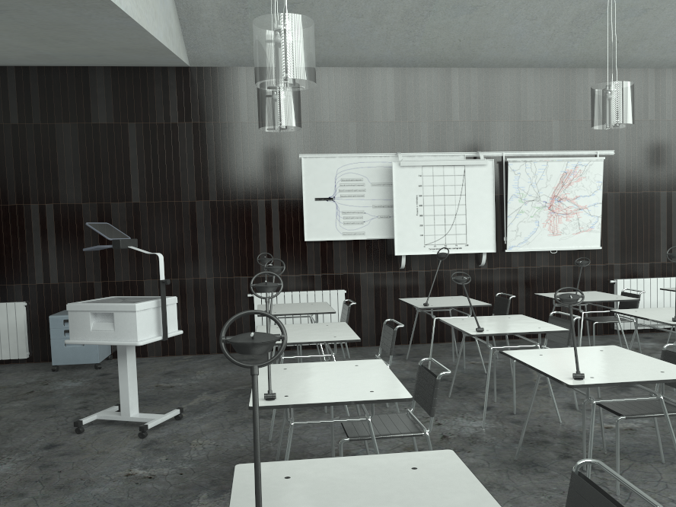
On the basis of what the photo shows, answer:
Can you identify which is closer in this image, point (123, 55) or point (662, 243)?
point (123, 55)

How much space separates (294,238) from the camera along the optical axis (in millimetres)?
7795

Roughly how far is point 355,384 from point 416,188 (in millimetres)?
4801

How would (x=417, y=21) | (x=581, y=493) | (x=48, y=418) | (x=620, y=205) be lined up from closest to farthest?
(x=581, y=493) < (x=48, y=418) < (x=417, y=21) < (x=620, y=205)

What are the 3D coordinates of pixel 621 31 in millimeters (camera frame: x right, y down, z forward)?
(3123, -2443, 7412)

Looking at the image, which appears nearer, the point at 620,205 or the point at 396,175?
the point at 396,175

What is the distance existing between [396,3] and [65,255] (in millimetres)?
4451

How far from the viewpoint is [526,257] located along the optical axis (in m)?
8.09

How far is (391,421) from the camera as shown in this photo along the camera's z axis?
11.1 ft

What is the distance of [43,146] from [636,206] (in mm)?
6947

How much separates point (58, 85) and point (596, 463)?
719 cm

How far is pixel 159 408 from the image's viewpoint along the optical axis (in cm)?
541

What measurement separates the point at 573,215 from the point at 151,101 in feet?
16.6

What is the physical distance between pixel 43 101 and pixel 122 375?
13.2 feet

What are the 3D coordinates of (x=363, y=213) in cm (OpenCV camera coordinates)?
(30, -46, 783)

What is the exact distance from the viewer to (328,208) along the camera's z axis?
25.5 ft

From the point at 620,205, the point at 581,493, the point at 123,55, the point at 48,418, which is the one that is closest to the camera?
the point at 581,493

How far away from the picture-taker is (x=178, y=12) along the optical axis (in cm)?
672

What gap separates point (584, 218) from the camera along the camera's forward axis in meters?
8.04

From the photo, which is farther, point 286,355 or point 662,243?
point 662,243

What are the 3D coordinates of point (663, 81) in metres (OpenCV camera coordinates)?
(4.00, -2.12, 8.24)

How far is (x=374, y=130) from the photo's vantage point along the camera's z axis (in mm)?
7876

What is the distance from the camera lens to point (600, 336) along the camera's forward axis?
819cm
